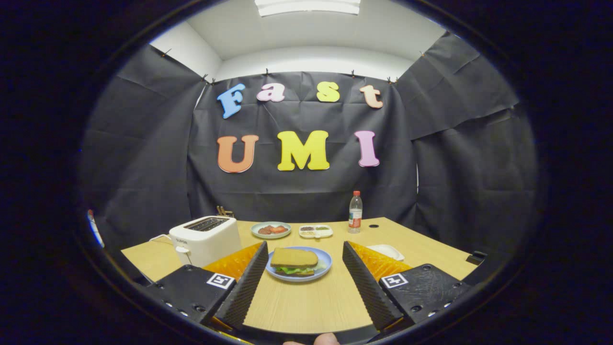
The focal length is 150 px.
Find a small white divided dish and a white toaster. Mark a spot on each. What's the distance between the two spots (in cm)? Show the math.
Small white divided dish: pixel (315, 231), depth: about 69.8 cm
White toaster: pixel (205, 238), depth: about 22.3 cm
Difference across the image: about 28.4 cm
Depth difference = 69.8 - 22.3 = 47.5 cm
Distance = sqrt(difference across the image^2 + depth difference^2) = sqrt(28.4^2 + 47.5^2) = 55.3 cm
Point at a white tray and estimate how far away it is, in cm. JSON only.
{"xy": [386, 250], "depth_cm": 41.7}
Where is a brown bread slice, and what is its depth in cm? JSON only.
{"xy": [293, 258], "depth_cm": 36.5}
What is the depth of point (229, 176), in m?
0.98
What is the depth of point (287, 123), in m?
1.05
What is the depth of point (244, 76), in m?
1.00
